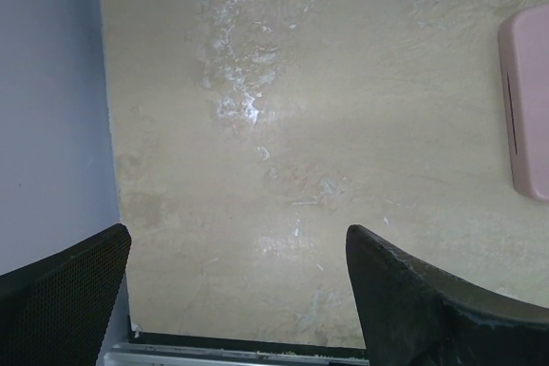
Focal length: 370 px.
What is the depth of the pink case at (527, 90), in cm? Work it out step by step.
Real size ≈ 15.4 cm
Opposite edges: (527, 9), (527, 195)
Apparent size = 195 - 9 = 186 px
Depth = focal length * real size / apparent size = 370 * 15.4 / 186 = 30.6 cm
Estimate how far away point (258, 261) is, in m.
0.40
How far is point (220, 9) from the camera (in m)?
0.36
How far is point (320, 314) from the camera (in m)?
0.39
